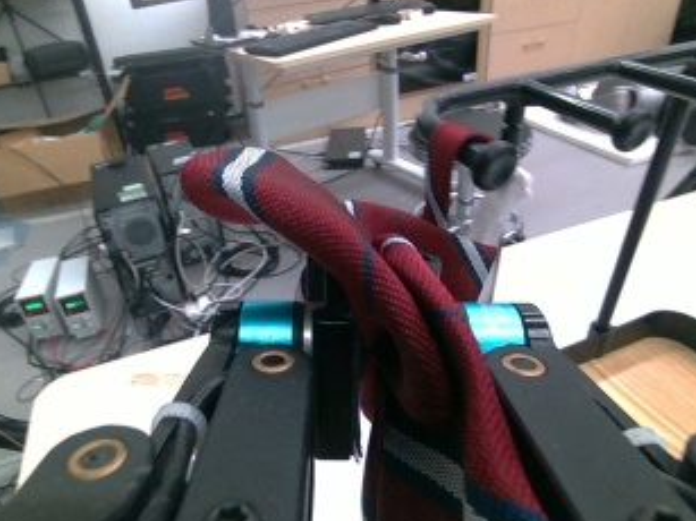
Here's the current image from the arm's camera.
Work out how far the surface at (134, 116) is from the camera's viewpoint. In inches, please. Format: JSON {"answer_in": 94.4}
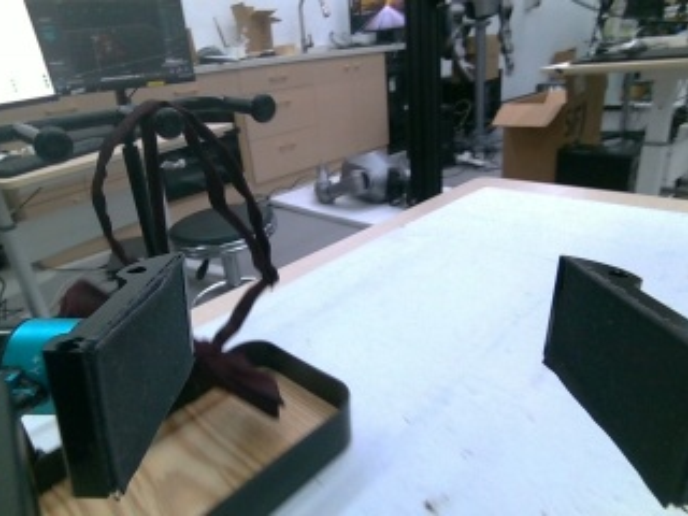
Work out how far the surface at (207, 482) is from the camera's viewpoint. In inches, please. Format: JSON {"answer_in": 9.3}
